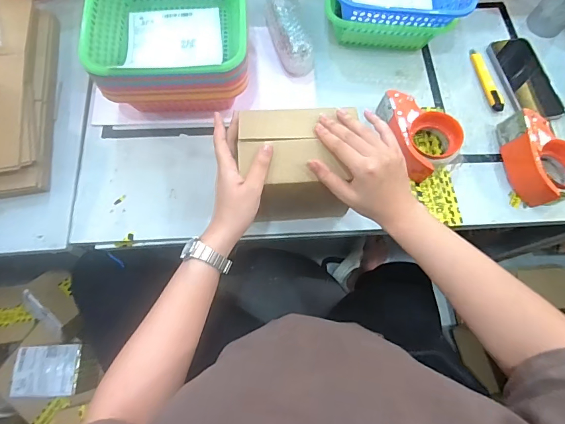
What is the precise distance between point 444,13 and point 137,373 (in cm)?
64.5

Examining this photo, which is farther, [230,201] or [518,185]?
[518,185]

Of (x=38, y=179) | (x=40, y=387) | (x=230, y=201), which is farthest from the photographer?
(x=40, y=387)

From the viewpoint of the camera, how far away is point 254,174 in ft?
1.368

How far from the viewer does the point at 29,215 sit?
1.842ft

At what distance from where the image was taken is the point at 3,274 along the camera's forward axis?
1.105 meters

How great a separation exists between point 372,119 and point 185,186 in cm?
30.5

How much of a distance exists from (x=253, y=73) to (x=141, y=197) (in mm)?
285

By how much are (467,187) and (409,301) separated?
0.206m

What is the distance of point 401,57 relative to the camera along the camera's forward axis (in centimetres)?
67.9

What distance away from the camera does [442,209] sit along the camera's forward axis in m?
0.588

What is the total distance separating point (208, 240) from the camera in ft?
1.355

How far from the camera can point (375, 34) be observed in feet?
2.048

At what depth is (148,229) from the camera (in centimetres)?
56.5

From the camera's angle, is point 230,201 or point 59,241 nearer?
point 230,201

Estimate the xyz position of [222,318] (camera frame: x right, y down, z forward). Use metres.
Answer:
(-0.100, 0.173, 0.632)

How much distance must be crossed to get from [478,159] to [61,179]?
672 millimetres

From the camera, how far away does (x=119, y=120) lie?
61.4cm

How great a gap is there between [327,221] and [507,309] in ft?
0.897

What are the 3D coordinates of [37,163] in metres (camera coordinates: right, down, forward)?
(-0.359, -0.071, 0.540)

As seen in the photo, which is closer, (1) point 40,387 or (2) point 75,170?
(2) point 75,170

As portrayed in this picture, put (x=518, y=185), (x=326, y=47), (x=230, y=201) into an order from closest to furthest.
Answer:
(x=230, y=201)
(x=518, y=185)
(x=326, y=47)

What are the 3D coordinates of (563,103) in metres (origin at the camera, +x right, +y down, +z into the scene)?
(0.496, -0.194, 0.653)
